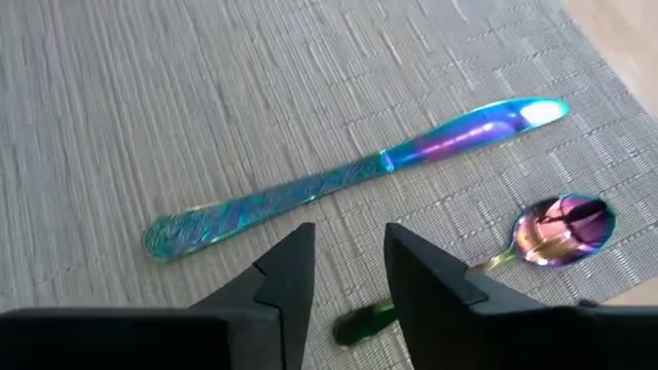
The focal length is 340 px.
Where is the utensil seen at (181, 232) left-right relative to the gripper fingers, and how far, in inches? Left by 3.1 inches.
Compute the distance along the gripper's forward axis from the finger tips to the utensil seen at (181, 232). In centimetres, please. About 4.0 centimetres.
